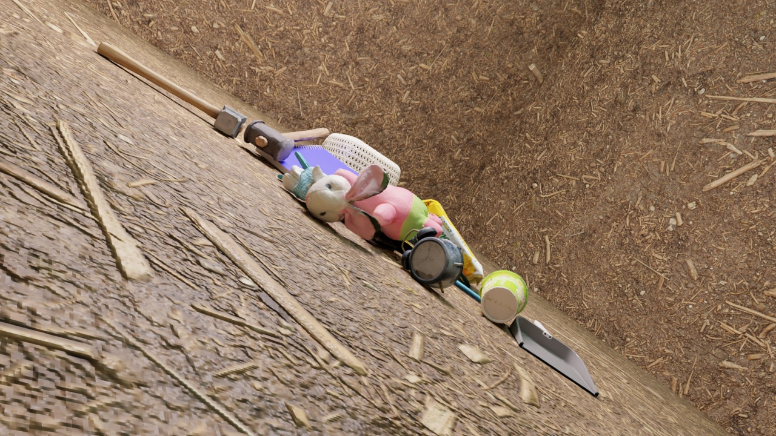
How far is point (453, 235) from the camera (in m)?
1.319
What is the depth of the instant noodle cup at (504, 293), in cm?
109.1
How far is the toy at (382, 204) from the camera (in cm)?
107.2
